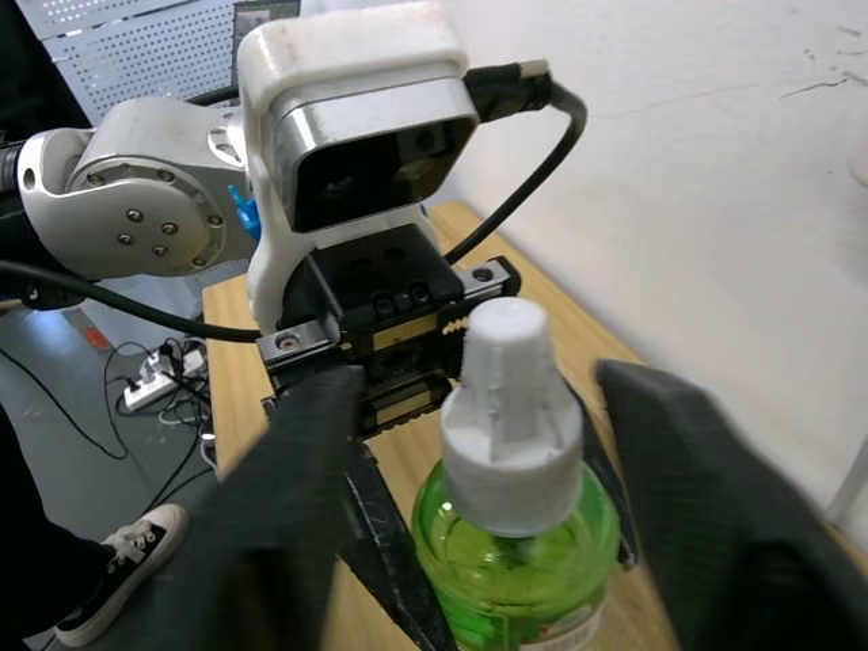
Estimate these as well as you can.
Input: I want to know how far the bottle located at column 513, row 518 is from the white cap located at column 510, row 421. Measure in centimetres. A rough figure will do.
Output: 2 centimetres.
